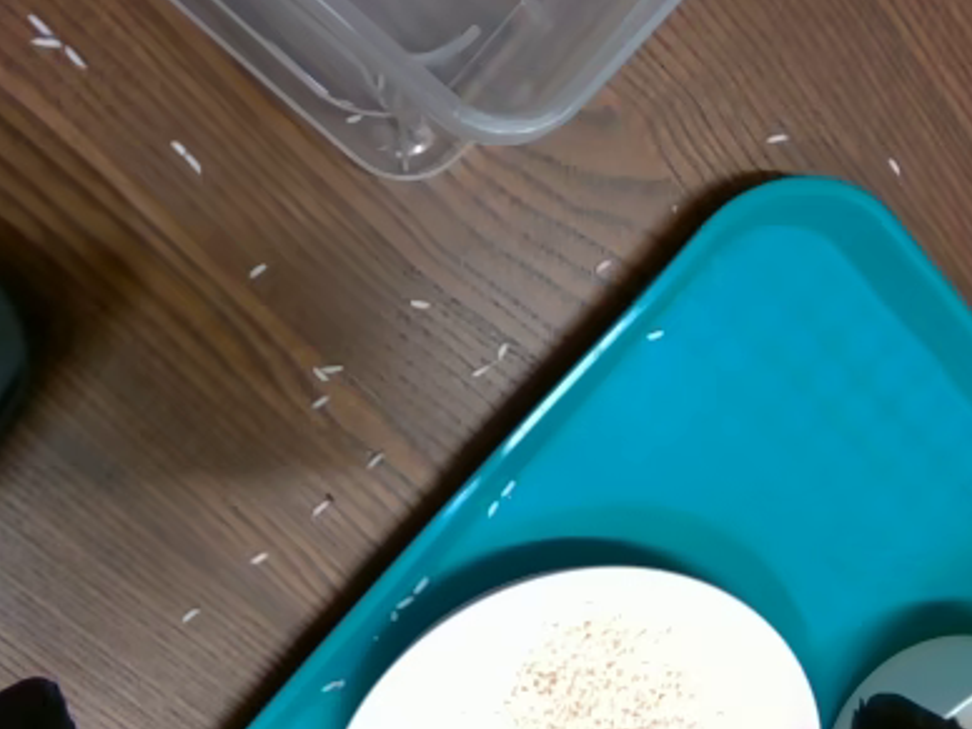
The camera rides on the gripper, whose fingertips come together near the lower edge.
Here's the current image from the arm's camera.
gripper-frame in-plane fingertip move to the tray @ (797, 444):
12 cm to the right and 6 cm down
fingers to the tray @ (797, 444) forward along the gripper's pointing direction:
19 cm
